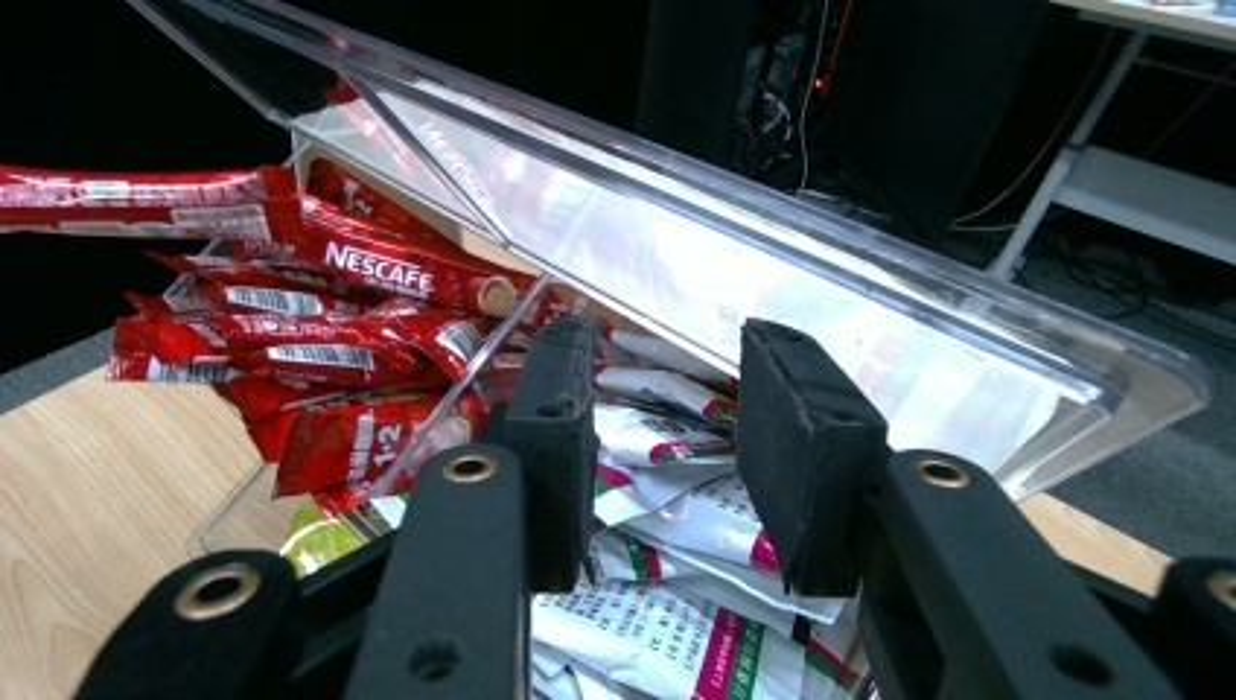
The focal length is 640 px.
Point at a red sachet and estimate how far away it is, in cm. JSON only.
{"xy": [220, 205], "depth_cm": 19.6}
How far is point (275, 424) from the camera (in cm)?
19.2
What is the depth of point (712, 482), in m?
0.173
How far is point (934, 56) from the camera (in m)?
1.487
